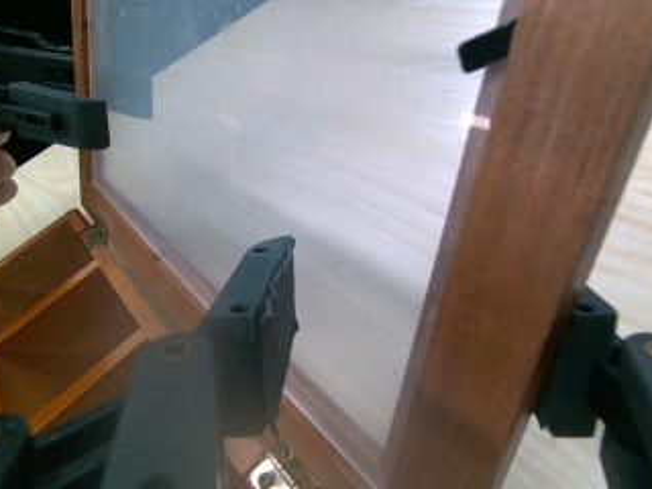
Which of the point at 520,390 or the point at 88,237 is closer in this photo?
the point at 520,390

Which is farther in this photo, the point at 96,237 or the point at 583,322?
the point at 96,237

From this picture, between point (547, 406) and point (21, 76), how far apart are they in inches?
11.35

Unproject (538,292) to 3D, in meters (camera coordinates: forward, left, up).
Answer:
(0.062, -0.031, -0.007)

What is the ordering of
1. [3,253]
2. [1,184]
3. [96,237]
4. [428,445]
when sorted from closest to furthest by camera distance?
[428,445] < [96,237] < [1,184] < [3,253]

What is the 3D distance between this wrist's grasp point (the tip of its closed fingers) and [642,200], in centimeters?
15.3

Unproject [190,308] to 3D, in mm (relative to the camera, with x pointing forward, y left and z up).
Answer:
(165, 49, -23)

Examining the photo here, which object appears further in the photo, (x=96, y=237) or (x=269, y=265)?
(x=96, y=237)

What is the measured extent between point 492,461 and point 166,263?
14.3cm

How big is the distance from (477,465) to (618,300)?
5.05 inches

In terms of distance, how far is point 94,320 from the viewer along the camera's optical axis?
0.197m

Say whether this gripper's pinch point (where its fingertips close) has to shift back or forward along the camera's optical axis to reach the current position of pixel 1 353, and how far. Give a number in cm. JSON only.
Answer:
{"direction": "forward", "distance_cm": 8.4}

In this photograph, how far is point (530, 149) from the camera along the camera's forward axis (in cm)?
5.9

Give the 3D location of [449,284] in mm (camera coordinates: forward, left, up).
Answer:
(71, -20, -6)

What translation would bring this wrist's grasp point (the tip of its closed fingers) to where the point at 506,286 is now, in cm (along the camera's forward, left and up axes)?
(-4.7, -1.2, 0.2)

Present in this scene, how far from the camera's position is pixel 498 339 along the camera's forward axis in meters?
0.067

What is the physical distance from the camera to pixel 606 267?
17.6cm

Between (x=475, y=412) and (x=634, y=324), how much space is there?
0.124m

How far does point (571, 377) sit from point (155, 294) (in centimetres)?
15.6

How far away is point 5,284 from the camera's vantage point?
0.225 m

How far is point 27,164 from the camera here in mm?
484

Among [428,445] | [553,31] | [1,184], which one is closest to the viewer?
[553,31]

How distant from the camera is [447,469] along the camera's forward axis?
78mm

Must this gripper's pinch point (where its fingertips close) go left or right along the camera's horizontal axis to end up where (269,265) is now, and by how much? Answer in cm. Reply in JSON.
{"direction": "left", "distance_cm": 2.7}

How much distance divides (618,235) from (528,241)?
15.7 centimetres

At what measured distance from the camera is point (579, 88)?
0.054 metres

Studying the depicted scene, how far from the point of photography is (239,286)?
83 mm
